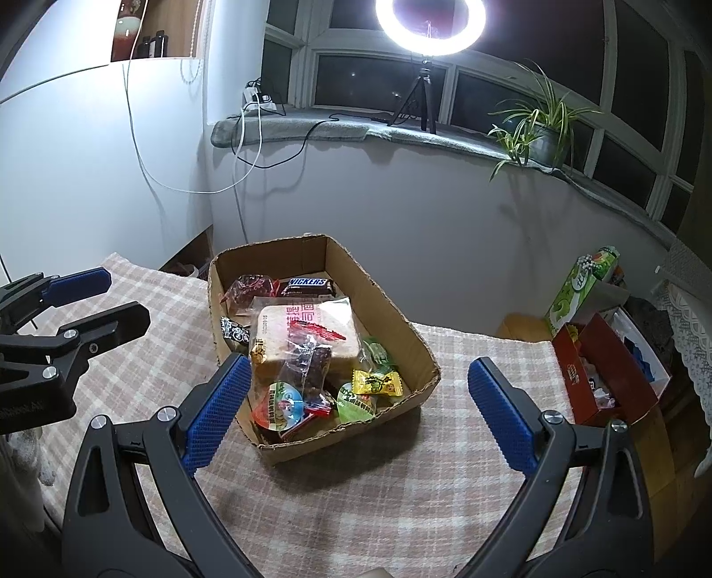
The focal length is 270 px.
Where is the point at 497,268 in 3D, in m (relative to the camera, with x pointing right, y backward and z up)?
(0.381, -0.680, 0.033)

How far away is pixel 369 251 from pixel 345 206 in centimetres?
13.8

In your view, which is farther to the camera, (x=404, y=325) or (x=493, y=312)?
(x=493, y=312)

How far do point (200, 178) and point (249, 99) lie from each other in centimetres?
30.5

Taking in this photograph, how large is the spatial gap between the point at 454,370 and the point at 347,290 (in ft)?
0.544

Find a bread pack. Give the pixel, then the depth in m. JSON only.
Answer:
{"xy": [276, 338], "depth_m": 0.249}

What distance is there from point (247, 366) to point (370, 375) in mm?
162

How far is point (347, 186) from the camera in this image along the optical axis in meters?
0.633

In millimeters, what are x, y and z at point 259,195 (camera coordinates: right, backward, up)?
(-265, -686, 230)

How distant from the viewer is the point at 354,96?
3.740ft

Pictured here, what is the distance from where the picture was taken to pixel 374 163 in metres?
0.590

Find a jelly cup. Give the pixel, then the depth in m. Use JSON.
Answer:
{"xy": [281, 407], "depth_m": 0.188}

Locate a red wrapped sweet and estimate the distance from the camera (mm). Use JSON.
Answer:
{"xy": [249, 289], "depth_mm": 307}

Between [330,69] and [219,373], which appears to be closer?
[219,373]

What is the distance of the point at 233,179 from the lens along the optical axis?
66.8 cm

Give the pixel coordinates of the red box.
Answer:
(610, 378)

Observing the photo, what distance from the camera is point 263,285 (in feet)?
1.026

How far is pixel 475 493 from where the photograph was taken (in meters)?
0.172

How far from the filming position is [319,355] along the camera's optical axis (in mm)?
220

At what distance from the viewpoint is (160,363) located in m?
0.243

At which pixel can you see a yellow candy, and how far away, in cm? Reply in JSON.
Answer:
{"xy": [376, 383], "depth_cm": 23.7}

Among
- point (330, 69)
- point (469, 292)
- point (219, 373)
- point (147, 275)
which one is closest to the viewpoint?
point (219, 373)
